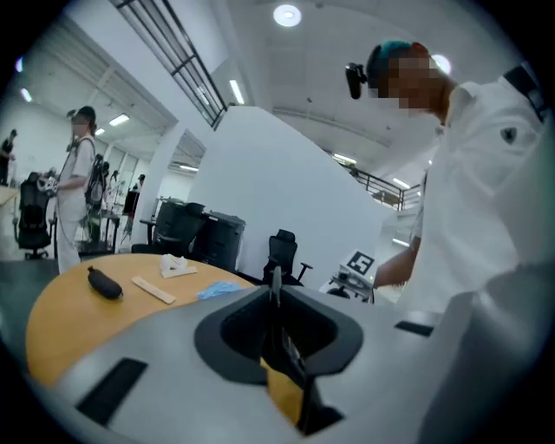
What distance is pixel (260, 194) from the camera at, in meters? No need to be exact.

2.3 m

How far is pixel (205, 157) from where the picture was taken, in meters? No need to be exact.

2.5 m

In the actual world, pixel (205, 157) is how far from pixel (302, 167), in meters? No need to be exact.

2.1 m

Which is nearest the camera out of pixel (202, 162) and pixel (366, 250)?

pixel (366, 250)

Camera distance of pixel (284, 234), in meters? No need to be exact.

2.1 m

